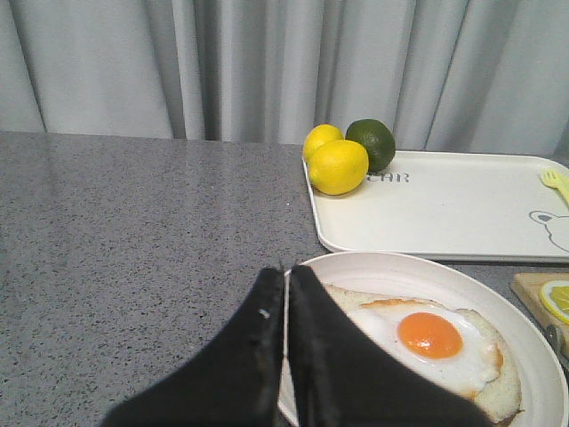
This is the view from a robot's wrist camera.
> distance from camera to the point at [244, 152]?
about 65.1 cm
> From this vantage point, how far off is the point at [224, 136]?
about 72.0 cm
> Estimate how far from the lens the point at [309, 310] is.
about 9.2 cm
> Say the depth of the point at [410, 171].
about 61.6 cm
